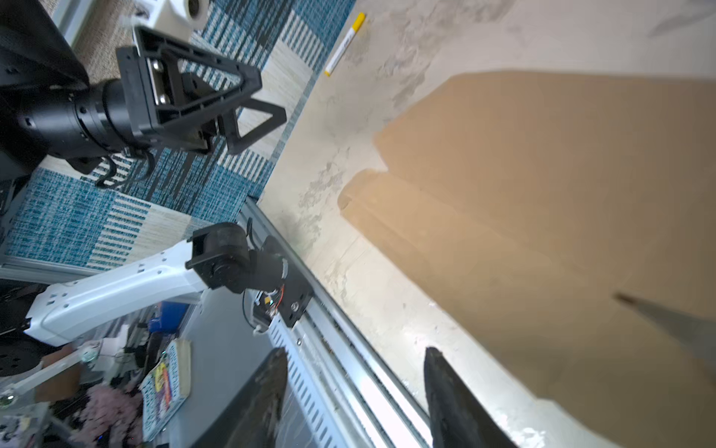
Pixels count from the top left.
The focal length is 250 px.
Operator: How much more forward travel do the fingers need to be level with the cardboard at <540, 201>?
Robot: Approximately 15 centimeters
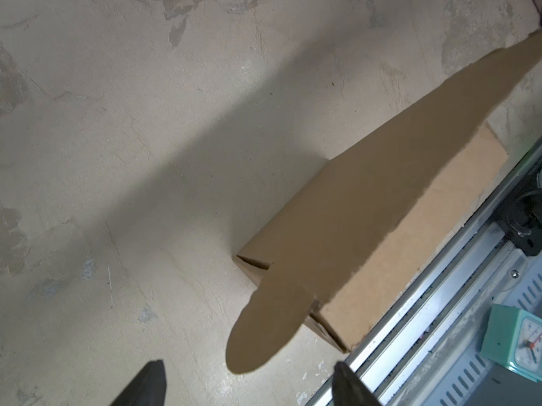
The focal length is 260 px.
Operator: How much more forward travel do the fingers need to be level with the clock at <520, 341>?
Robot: Approximately 14 centimeters
